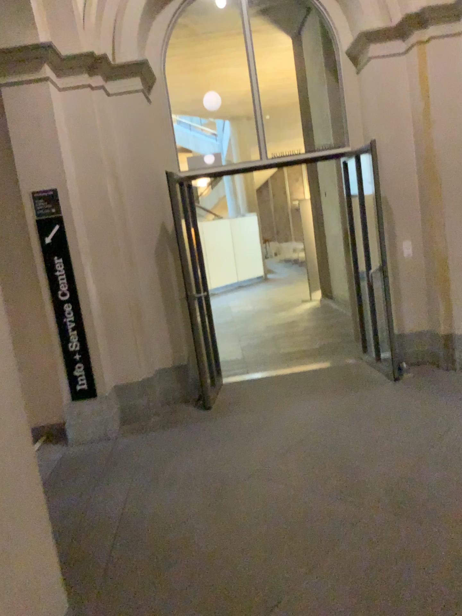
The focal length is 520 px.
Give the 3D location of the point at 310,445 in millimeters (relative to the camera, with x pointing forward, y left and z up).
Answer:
(3695, -577, -1031)

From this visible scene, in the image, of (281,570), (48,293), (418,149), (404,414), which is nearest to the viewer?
(281,570)

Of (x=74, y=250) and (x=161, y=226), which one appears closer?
(x=74, y=250)

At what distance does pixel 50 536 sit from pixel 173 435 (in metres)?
2.27

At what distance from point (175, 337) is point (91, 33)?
2.72 meters

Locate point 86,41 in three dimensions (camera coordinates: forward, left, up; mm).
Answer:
(4250, 1181, 2145)

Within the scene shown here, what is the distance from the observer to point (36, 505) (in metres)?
1.70

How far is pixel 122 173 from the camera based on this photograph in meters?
4.56

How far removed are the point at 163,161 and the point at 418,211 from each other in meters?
2.44

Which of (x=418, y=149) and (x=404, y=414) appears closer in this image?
(x=404, y=414)

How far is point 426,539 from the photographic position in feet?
8.14

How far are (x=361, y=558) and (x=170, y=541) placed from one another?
3.22 feet

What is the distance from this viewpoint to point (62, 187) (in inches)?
159

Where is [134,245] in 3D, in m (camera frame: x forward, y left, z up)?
(4.63, 0.85, 0.50)

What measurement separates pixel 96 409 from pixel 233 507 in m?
1.74

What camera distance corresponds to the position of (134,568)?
2.54 metres

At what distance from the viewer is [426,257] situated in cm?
475

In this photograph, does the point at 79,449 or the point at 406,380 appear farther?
the point at 406,380

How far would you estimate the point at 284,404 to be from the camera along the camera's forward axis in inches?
181

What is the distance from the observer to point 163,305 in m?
4.84

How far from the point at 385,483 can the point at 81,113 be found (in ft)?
11.7

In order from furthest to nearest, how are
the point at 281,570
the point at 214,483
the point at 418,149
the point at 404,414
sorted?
1. the point at 418,149
2. the point at 404,414
3. the point at 214,483
4. the point at 281,570

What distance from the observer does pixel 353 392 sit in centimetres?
470
